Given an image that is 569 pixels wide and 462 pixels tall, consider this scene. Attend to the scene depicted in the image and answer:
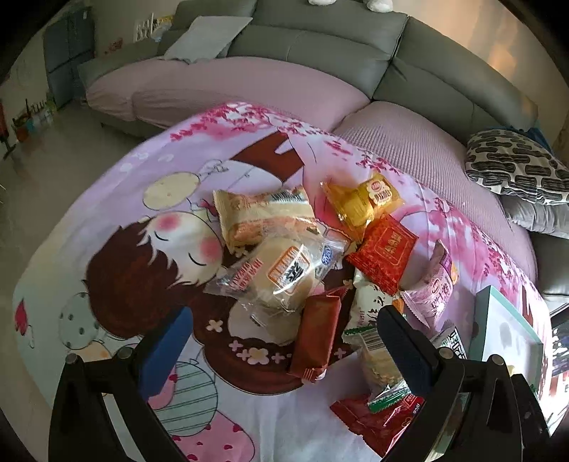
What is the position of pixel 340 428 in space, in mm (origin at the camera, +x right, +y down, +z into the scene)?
(49, 159, 134)

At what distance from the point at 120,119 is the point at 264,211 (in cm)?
103.2

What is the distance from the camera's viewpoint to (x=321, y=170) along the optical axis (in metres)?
0.287

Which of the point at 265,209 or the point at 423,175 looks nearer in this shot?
the point at 265,209

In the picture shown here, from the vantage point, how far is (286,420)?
0.135 metres

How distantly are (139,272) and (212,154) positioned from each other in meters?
0.177

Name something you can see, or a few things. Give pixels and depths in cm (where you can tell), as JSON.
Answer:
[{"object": "red packet", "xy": [386, 251], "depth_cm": 21.9}, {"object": "clear bread packet", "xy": [285, 274]}, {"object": "pink cartoon cloth", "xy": [117, 220], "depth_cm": 19.4}, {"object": "yellow packet", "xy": [363, 203], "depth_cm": 21.8}, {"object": "brown bar", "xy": [318, 334], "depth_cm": 13.8}]

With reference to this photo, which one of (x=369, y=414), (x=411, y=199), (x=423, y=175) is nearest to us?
(x=369, y=414)

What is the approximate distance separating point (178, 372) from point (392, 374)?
0.166 metres

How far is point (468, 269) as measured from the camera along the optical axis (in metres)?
0.246

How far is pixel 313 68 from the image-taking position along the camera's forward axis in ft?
2.317

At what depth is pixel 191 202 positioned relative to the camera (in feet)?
0.716

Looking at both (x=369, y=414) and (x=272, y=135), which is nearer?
(x=369, y=414)

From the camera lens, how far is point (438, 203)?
0.315m

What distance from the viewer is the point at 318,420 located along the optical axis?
0.452 ft

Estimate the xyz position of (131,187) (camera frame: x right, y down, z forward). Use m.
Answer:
(-0.190, -0.071, 0.219)

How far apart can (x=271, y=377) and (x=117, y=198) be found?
0.261 m

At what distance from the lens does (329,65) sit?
26.77 inches
